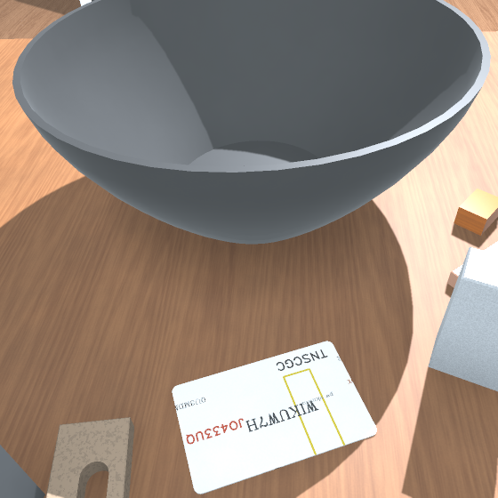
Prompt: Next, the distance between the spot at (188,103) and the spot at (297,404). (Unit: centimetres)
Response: Roughly 24.7 cm

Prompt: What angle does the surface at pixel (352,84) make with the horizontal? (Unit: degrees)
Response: Roughly 52 deg

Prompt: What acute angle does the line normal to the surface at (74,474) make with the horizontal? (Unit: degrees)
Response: Roughly 89 deg

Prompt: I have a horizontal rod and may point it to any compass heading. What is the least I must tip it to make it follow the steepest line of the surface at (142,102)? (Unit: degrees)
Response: Roughly 52 deg

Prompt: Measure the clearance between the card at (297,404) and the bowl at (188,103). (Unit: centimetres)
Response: Roughly 6.0 cm

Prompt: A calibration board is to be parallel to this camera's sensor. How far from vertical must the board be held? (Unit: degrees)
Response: Roughly 45 deg

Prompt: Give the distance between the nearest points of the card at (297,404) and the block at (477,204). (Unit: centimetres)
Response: Roughly 12.7 cm

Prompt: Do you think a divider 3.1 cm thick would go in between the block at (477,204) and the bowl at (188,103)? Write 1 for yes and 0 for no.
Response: 1

